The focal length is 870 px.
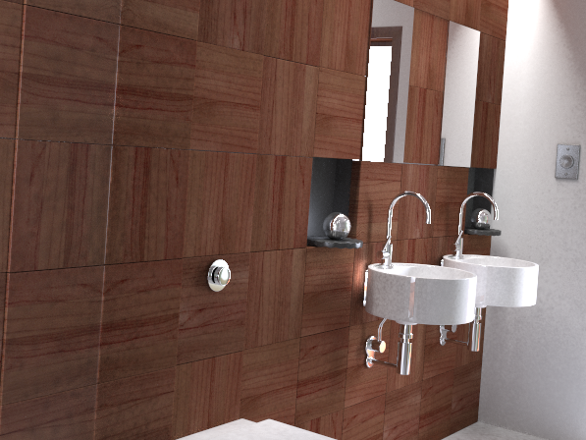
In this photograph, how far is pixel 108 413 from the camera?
2324 millimetres

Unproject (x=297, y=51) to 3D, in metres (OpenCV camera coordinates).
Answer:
(0.01, -0.38, 1.93)

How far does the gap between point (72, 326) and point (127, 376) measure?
0.63ft

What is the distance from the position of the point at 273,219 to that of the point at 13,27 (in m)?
0.76

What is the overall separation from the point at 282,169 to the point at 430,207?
1.26 feet

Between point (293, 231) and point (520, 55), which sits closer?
point (520, 55)

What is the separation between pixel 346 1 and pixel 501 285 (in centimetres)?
69

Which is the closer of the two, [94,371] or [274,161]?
[274,161]

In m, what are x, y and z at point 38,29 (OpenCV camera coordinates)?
(-0.61, -0.46, 2.07)

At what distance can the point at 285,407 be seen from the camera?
1.97m

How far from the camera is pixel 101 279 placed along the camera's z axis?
2.32 meters

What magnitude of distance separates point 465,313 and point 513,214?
0.22 meters

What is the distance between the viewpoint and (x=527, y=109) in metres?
1.62

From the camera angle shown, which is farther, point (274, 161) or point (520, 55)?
point (274, 161)

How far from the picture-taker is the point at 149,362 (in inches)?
87.8

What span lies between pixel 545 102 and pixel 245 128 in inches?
28.3

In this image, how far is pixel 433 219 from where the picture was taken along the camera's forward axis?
1.74m

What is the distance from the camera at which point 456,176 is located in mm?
1706

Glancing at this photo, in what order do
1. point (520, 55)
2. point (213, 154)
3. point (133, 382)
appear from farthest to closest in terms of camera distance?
point (133, 382), point (213, 154), point (520, 55)

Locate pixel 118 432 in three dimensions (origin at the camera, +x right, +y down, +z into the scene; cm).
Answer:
(-45, 55, 230)

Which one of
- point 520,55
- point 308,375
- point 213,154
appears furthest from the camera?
point 213,154

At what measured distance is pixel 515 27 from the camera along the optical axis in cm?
163

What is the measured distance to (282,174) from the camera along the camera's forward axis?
6.45 ft
